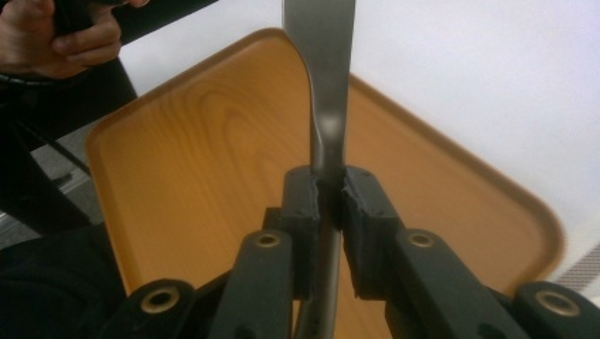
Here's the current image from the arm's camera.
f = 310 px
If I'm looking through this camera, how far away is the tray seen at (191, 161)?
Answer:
29.5cm.
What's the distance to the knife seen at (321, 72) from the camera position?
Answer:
9.0cm.
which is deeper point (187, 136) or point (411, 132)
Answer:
Point (187, 136).
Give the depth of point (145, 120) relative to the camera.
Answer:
33.8cm.
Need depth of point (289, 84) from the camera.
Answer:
33.2cm.
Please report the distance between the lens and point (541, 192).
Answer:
22.1cm.
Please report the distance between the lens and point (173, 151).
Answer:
30.7cm.
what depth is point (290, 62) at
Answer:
35.0cm.
